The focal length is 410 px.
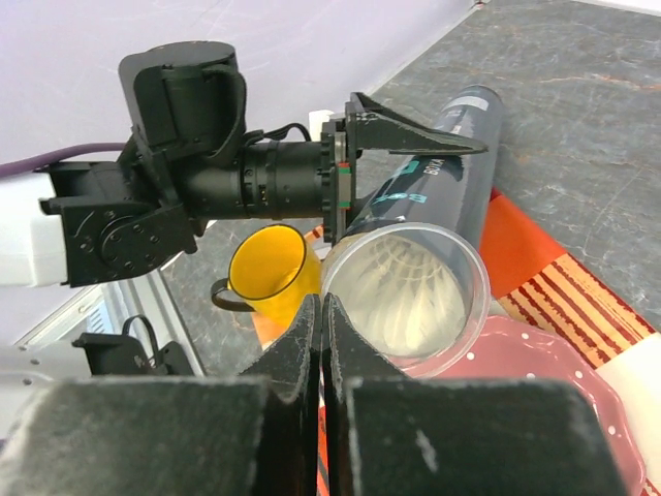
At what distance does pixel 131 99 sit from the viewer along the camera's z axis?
235mm

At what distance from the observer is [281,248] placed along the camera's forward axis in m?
0.448

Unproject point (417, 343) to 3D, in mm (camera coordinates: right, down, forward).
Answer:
(41, 43, 185)

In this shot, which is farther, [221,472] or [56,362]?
[56,362]

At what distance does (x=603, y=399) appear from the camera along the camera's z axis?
298 millimetres

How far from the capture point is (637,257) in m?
0.360

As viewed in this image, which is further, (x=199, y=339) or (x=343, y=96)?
(x=343, y=96)

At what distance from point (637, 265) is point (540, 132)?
7.51 inches

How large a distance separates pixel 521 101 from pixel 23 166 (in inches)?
20.55

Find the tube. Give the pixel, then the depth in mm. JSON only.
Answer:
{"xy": [477, 122], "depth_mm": 326}

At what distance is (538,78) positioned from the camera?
0.517 m

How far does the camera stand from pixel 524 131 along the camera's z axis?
480mm

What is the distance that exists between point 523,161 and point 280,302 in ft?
1.036

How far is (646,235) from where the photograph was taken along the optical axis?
0.367 meters

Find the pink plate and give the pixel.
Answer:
[558,372]

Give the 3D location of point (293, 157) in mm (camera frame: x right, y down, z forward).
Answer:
(-24, -63, 279)

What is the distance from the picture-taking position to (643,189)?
38.9 cm

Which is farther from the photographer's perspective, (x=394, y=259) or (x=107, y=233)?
(x=107, y=233)

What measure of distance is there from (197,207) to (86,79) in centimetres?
32.1
